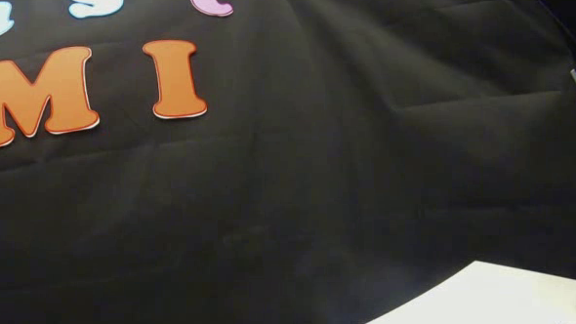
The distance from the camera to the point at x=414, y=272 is 1.078m.
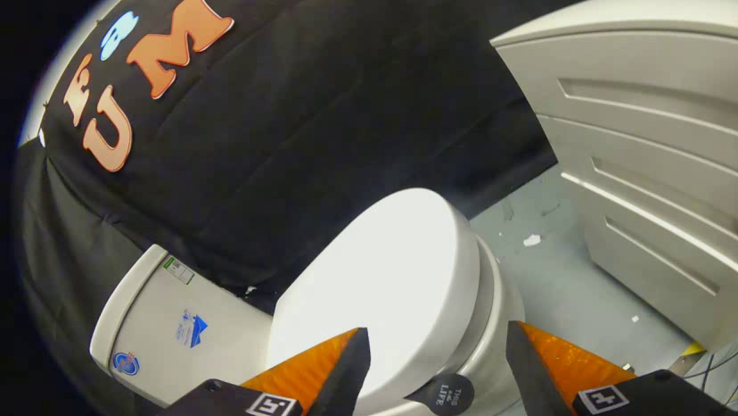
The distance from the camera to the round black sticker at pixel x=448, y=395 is 0.173m.
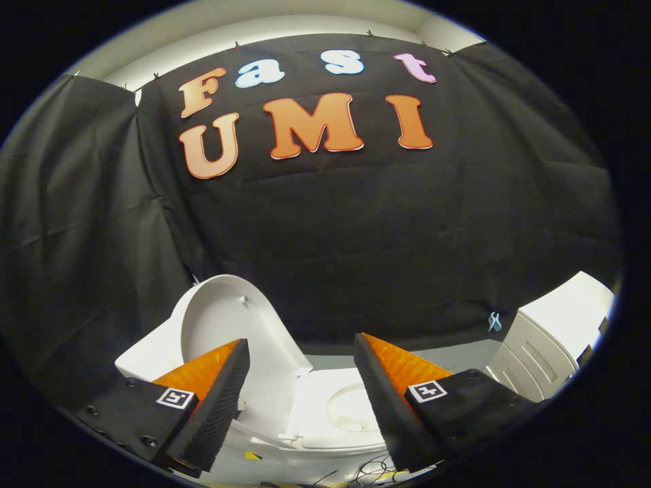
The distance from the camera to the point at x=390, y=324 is 1.069m.
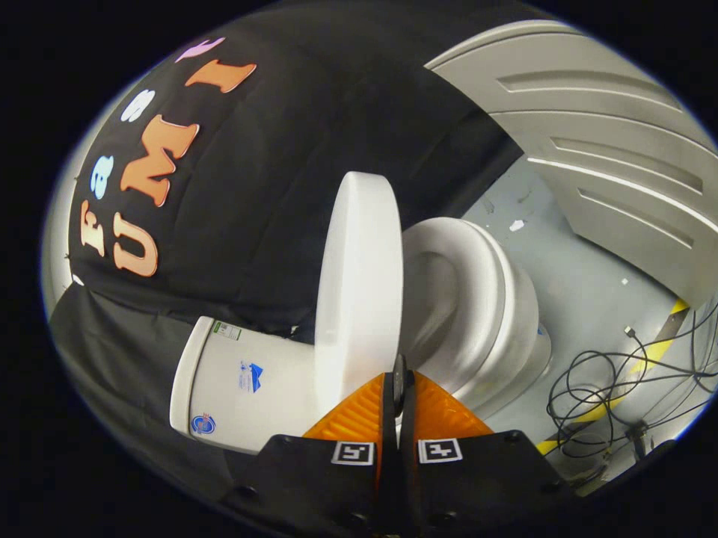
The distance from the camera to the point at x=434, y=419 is 0.083m.
